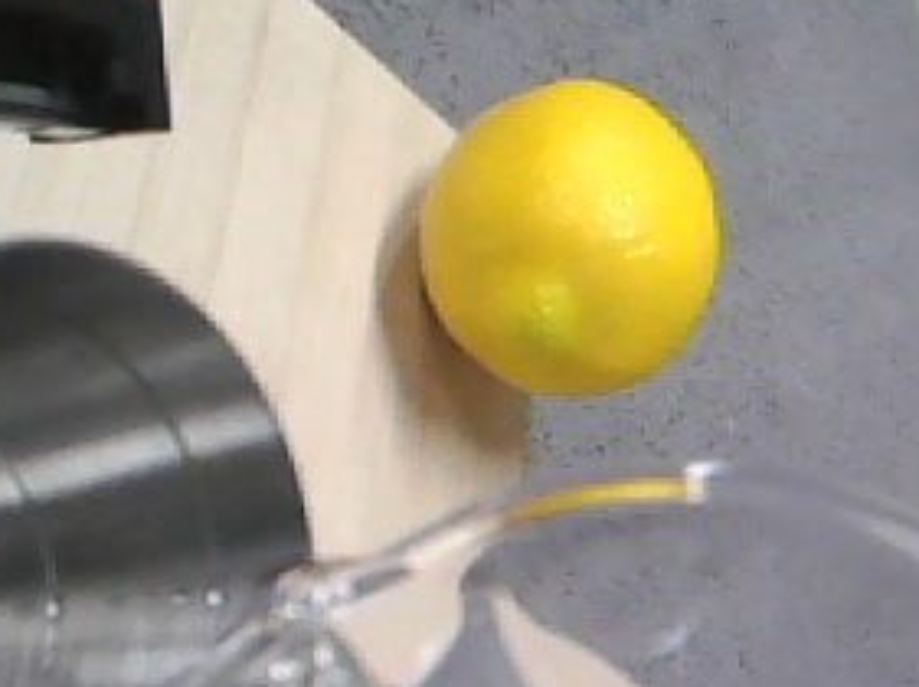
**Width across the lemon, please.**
That'd be about 0.063 meters.

